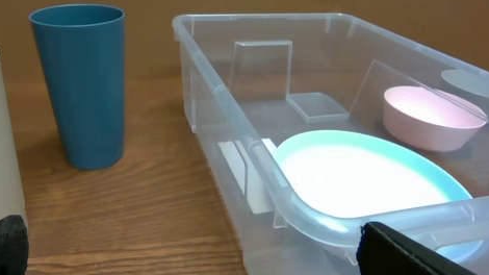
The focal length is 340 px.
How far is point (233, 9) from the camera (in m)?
0.580
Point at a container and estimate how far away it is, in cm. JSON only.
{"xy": [290, 74], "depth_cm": 52.5}
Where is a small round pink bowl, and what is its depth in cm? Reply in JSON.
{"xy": [434, 123], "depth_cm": 35.6}
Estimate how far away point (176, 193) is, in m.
0.353
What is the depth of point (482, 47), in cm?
70.5
